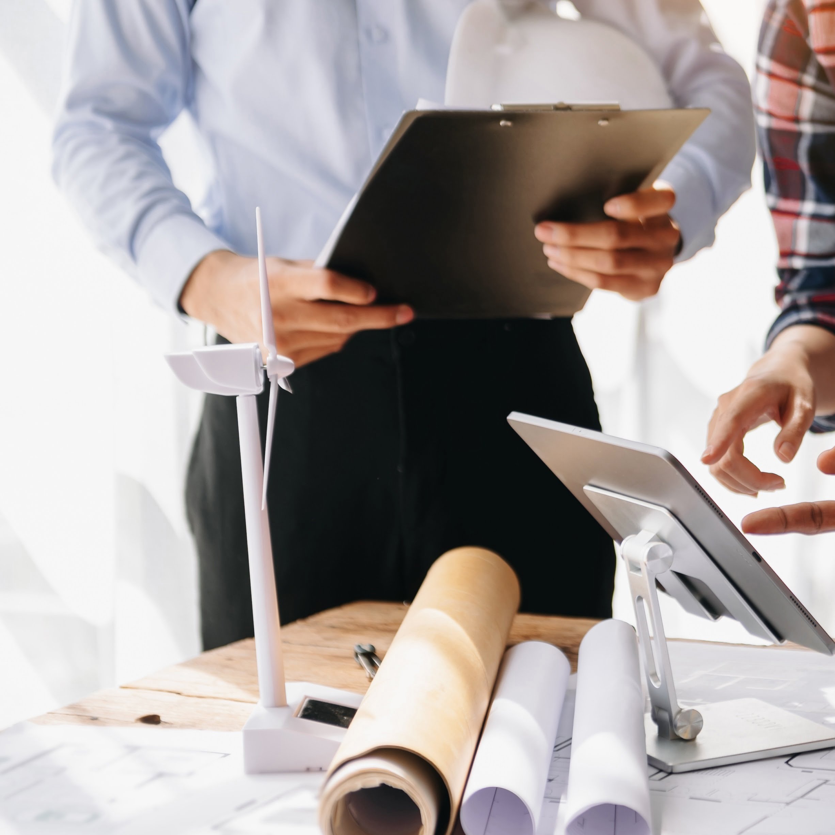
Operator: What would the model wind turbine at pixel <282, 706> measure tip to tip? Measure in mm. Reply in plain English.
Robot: Best guess, 370 millimeters.
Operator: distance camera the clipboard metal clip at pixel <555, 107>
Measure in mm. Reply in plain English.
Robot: That's 1006 millimeters.
